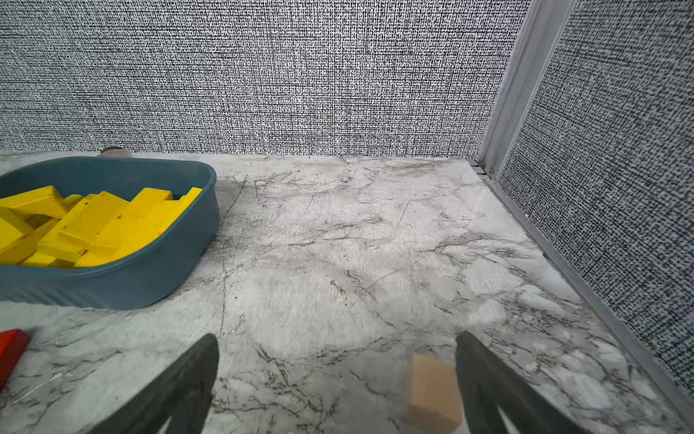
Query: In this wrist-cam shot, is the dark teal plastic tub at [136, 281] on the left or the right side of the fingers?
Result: Should be left.
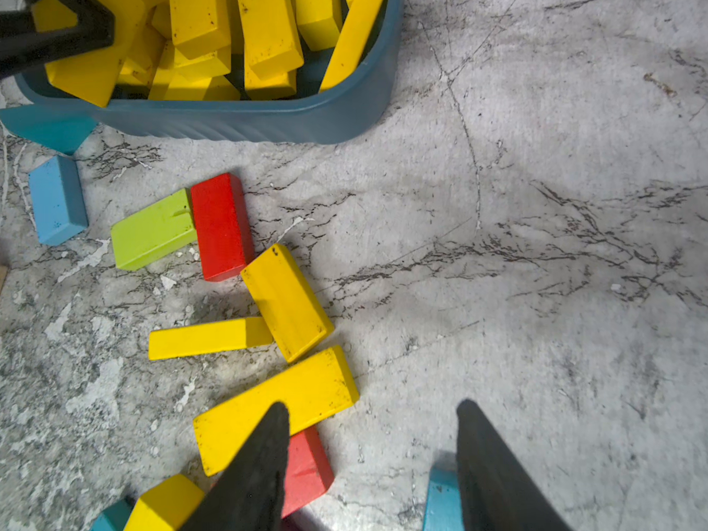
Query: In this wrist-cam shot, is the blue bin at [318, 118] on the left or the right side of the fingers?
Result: Should be left.
